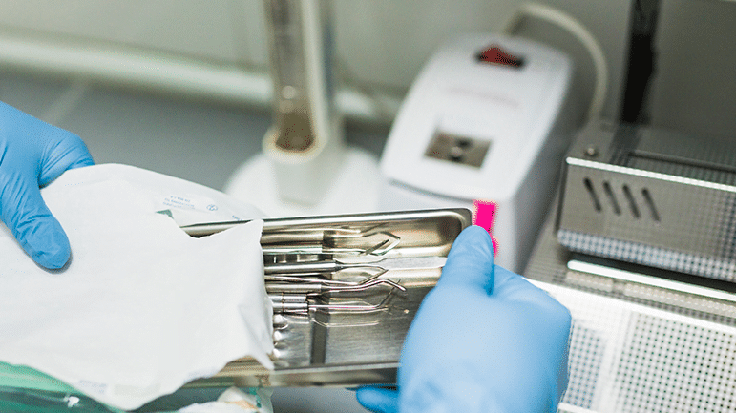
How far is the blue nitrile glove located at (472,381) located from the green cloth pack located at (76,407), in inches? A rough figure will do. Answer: That's roughly 9 in.
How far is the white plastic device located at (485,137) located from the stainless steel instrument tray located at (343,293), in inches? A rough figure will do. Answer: That's roughly 12 in.
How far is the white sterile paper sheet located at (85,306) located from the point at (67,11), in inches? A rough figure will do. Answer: That's roughly 30 in.
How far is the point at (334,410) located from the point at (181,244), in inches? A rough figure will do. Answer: That's roughly 7 in.
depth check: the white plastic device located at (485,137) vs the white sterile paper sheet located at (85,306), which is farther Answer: The white plastic device lies farther out.
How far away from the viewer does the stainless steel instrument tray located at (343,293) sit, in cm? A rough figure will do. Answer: The depth is 66 cm.
